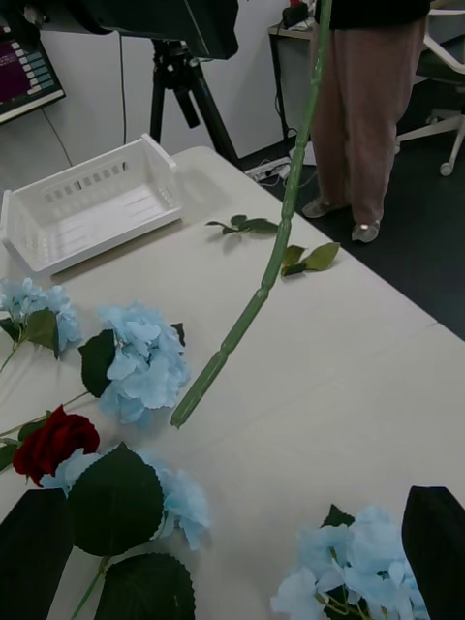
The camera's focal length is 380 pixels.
Are the camera and the spot at (x=422, y=83) separated by more than 500 centimeters? -> No.
Any idea how far the spot at (x=237, y=384) is from the spot at (x=422, y=83)? Round it. -> ~336 centimeters.
Camera-to-spot at (x=54, y=107) range? Round it. -> ~212 centimeters.
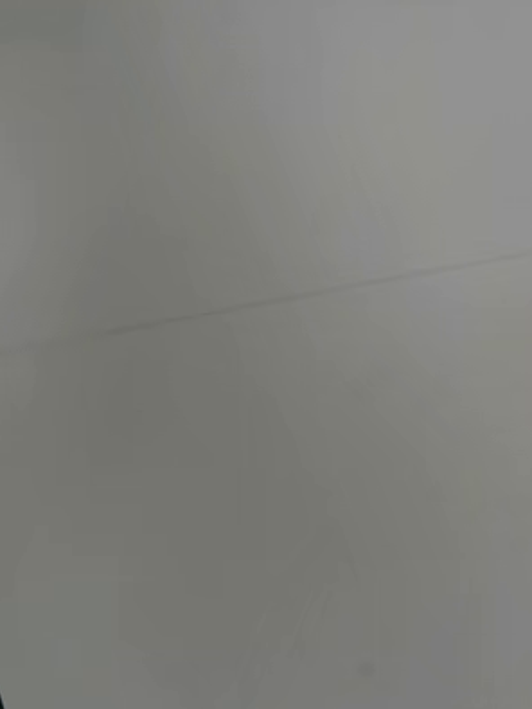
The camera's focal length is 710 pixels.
Are the camera and the spot at (x=15, y=44) separated by more than 80 centimeters? -> No.
Any idea how far the spot at (x=263, y=83) is from the spot at (x=324, y=411)? Round it. -> ~26 centimeters.
Camera-to-spot at (x=263, y=83) range? Round it. -> ~51 centimeters.
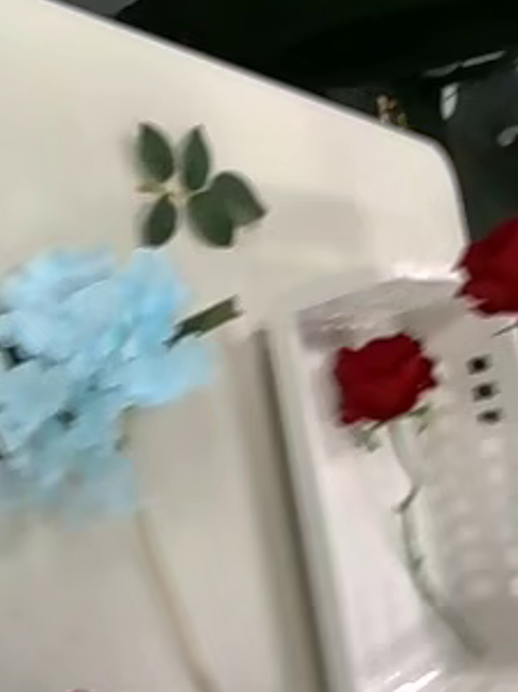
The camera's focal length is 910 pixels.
Are the camera and the spot at (x=227, y=674) separated by more than 26 centimeters? -> Yes.
Any idea how far the spot at (x=422, y=225) is from the spot at (x=61, y=498)? Round it. -> ~60 centimeters.
Camera-to-spot at (x=422, y=225) range? Round it. -> ~100 centimeters.
